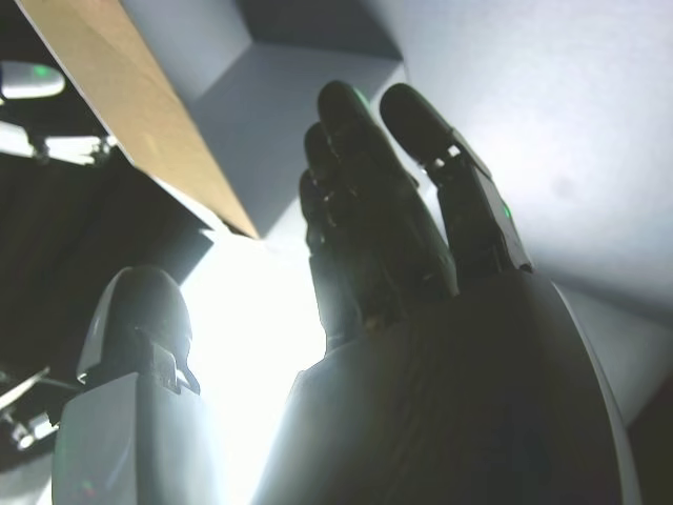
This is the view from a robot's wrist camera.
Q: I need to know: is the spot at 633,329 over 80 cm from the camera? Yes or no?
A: no
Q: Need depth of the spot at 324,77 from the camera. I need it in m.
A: 0.284 m
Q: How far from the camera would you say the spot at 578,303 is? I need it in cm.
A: 38.0 cm
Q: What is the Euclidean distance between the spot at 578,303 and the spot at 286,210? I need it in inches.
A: 13.2 in
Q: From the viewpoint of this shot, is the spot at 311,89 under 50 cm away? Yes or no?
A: yes
